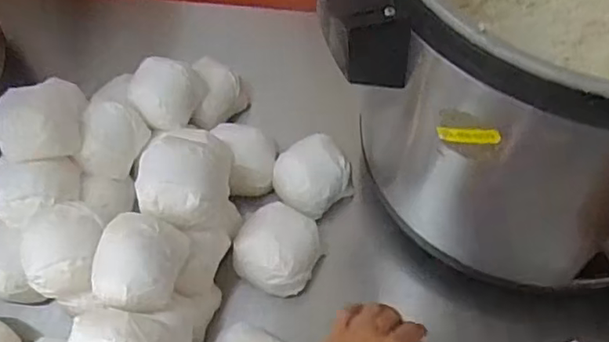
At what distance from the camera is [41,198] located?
1.981 feet

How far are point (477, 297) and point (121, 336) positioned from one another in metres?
0.363

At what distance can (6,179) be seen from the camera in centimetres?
61.1

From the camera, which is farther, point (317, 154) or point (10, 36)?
point (10, 36)

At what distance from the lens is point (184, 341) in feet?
1.783

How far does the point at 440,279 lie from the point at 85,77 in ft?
2.355

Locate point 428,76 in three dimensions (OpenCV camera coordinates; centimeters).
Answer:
(10.0, -7.7, 48.1)

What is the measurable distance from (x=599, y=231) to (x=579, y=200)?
0.032m

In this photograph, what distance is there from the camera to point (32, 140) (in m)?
0.590

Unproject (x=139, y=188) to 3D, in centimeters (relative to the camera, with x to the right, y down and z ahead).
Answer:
(-15.5, 1.7, 56.1)

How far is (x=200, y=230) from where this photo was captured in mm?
558

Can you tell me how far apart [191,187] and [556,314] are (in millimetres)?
380

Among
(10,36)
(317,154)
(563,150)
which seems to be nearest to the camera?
(563,150)

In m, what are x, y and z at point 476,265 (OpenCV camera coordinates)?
(0.170, 0.093, 0.584)

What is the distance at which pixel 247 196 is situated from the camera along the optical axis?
25.84 inches

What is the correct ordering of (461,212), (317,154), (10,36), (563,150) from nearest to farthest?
(563,150), (461,212), (317,154), (10,36)

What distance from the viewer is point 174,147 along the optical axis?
0.565 meters

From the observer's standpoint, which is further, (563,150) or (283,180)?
(283,180)

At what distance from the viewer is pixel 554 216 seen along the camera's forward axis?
0.540 metres

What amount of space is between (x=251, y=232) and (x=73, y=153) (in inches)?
8.23

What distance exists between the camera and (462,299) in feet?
2.084

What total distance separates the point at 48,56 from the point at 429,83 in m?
0.744
